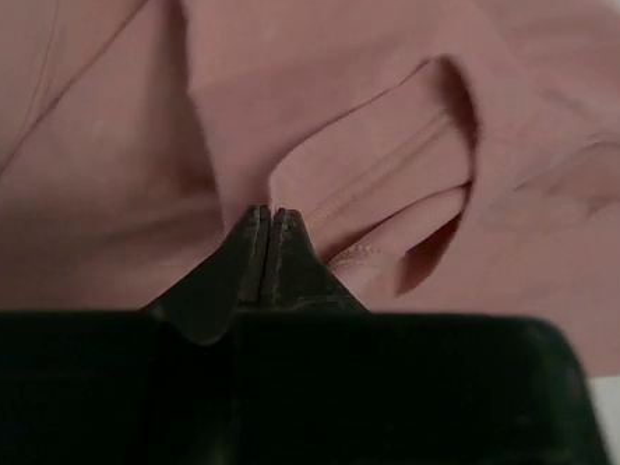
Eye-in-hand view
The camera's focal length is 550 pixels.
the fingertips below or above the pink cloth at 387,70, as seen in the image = below
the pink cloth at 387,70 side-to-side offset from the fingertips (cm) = 5 to the right
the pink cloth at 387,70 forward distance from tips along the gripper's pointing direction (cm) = 12
